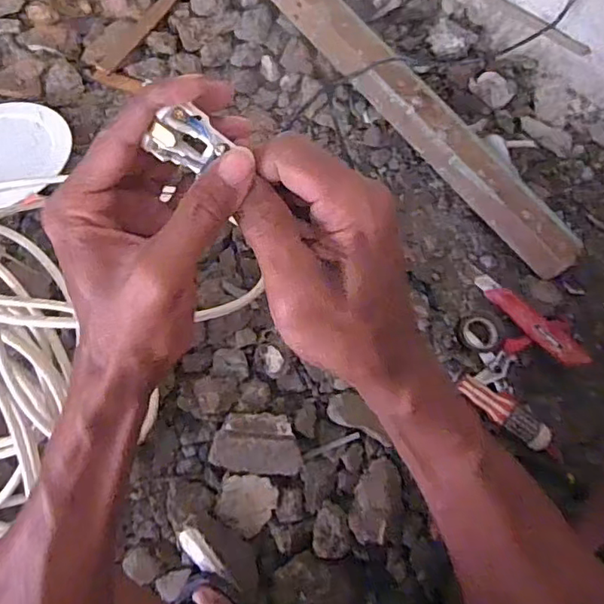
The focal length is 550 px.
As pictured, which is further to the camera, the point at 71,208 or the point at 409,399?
the point at 409,399

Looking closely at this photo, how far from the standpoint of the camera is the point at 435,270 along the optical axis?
0.741 meters

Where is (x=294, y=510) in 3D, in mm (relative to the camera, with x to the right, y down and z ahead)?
(-13, 232, 688)

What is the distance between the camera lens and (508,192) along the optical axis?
718 millimetres

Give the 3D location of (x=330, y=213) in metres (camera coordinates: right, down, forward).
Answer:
(0.012, -0.039, 0.233)

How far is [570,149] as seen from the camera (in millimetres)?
768

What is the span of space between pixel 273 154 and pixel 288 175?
0.012 m

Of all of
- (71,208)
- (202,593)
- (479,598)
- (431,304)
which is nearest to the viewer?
(71,208)

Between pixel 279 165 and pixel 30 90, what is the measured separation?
64.9 centimetres

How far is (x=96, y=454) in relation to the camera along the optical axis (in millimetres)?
268

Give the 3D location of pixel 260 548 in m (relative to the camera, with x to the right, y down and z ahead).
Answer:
(-0.051, 0.272, 0.684)

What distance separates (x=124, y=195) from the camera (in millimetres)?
266

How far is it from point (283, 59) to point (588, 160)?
444 millimetres

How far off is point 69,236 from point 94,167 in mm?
33

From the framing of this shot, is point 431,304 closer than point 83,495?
No

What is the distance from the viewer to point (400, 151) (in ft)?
2.527

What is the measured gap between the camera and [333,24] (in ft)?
2.308

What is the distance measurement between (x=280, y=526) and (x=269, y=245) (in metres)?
0.529

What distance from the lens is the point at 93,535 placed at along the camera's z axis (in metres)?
0.276

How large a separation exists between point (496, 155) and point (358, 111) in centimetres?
19.0

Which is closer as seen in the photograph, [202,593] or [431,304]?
[202,593]

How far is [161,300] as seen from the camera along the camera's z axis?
23.0 cm

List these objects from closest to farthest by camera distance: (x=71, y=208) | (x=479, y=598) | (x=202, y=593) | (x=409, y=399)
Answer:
(x=71, y=208)
(x=409, y=399)
(x=479, y=598)
(x=202, y=593)
